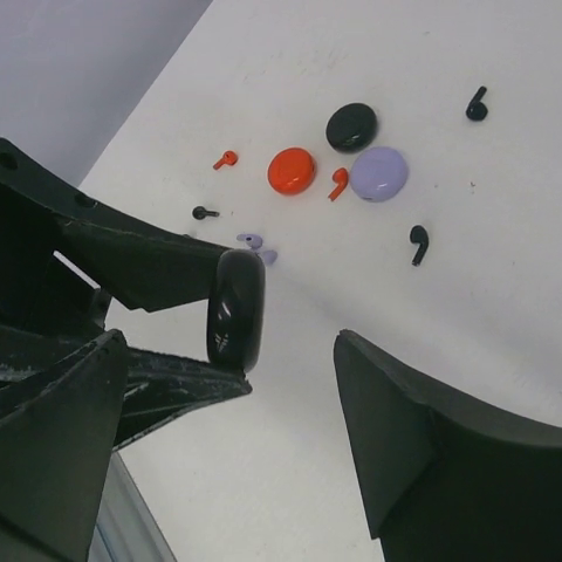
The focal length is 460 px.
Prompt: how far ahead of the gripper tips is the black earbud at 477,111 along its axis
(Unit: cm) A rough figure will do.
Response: ~27 centimeters

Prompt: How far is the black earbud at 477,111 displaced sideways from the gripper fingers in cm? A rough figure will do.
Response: 20 centimeters to the right

